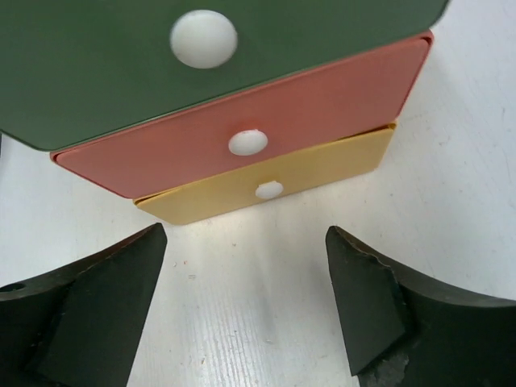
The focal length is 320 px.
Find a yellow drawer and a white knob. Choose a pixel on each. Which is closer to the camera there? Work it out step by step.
Yellow drawer: pixel (280, 176), depth ≈ 23.4 cm
White knob: pixel (203, 35), depth ≈ 9.8 cm
Compare the depths: 9.8 < 23.4
Closer to the camera: white knob
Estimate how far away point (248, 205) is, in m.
0.273
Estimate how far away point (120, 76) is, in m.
0.113
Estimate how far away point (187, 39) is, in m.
0.099
